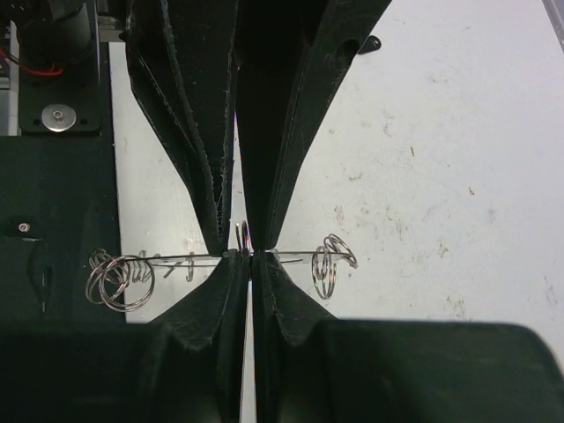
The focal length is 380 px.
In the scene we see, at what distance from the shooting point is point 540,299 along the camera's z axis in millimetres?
483

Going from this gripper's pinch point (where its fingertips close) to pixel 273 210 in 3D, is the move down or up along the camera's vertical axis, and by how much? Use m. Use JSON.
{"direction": "up", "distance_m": 0.018}

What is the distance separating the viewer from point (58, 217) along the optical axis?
320mm

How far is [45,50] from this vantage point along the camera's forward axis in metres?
0.331

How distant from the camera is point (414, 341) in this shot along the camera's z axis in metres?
0.033

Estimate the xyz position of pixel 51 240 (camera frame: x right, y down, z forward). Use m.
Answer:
(-0.197, 0.024, 0.312)

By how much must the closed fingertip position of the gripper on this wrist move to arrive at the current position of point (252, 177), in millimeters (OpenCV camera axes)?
(2, -30, -13)

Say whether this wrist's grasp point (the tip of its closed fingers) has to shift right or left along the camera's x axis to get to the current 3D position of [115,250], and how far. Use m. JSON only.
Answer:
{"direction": "left", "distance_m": 0.135}

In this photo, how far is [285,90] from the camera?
113mm

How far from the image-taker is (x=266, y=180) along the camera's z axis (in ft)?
0.435

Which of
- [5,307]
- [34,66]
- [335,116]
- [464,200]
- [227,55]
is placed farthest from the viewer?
[464,200]

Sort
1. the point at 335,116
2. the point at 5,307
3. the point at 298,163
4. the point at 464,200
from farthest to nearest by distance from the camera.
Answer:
the point at 464,200 > the point at 335,116 > the point at 5,307 > the point at 298,163

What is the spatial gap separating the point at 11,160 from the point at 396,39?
0.488 meters

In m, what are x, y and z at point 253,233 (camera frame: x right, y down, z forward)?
(-0.011, 0.008, 0.147)

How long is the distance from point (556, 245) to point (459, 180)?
161mm

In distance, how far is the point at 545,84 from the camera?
24.25 inches

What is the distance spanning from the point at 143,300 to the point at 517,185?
0.492 meters

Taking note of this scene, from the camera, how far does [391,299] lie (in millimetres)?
412

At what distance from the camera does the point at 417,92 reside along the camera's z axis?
51.6 centimetres

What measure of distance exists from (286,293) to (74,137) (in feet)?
1.074

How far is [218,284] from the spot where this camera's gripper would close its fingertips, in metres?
0.046

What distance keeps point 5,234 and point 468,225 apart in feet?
1.603

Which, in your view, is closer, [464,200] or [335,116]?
[335,116]

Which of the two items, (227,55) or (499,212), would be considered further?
(499,212)

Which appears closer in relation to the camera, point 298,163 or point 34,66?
point 298,163

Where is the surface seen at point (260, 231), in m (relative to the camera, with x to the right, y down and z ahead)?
(-0.008, 0.007, 0.144)

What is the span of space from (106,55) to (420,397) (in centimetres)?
44.0
